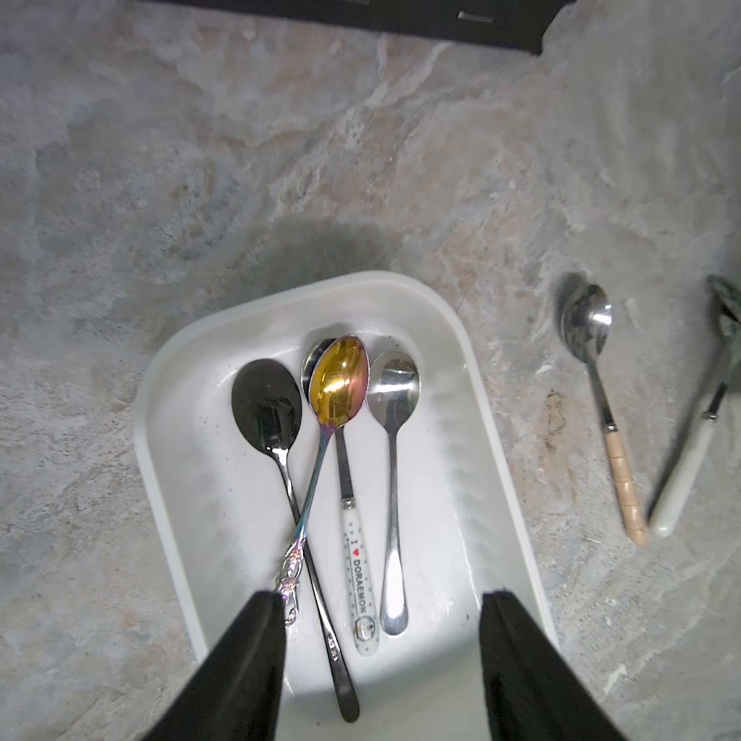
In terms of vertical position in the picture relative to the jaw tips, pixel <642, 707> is further down.
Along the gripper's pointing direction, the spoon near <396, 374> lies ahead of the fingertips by 16.1 cm.
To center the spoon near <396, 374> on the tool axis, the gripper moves 0.8 cm right and 2.4 cm down.
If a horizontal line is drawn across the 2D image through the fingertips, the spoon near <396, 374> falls above it.
